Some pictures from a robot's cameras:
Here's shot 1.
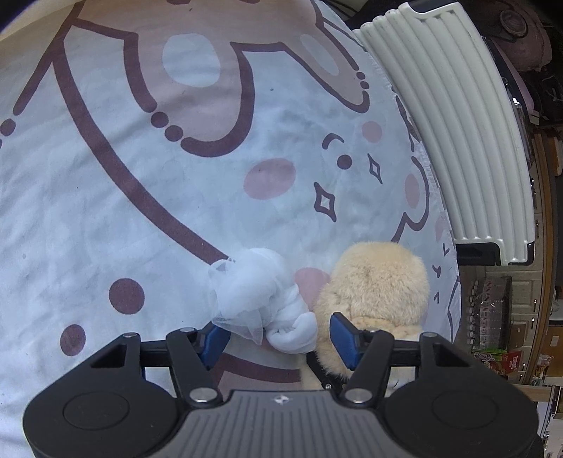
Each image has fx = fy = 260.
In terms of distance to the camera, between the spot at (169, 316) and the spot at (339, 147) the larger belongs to the spot at (339, 147).
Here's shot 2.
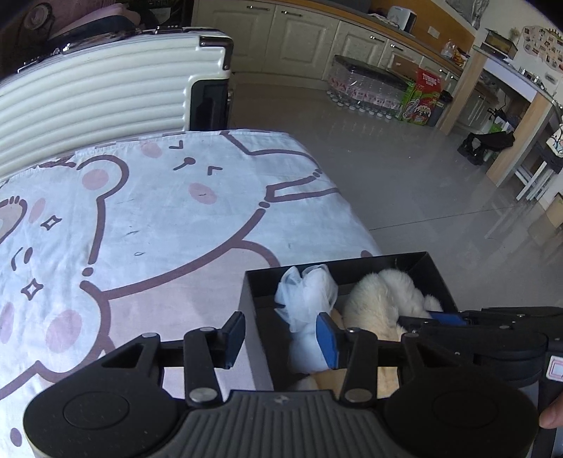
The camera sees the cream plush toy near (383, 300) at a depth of 206 millimeters.
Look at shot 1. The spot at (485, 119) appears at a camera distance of 249 millimeters.
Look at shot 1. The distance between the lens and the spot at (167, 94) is 143 millimeters.
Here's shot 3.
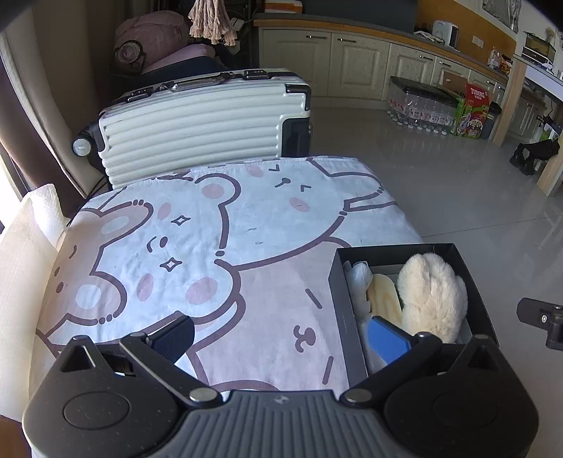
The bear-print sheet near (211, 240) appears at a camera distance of 427 millimeters.
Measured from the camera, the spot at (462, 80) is 1110 millimeters away.
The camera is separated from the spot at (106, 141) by 430 millimeters.
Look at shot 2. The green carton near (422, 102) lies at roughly 1194 millimeters from the camera.
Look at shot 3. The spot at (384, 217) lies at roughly 465 millimeters from the camera.
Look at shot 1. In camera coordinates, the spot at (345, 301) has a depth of 180 millimeters.
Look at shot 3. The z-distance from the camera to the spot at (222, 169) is 541 millimeters.
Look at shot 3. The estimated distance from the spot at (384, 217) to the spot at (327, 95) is 1111 millimeters.
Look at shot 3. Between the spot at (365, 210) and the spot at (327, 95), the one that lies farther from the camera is the spot at (327, 95).
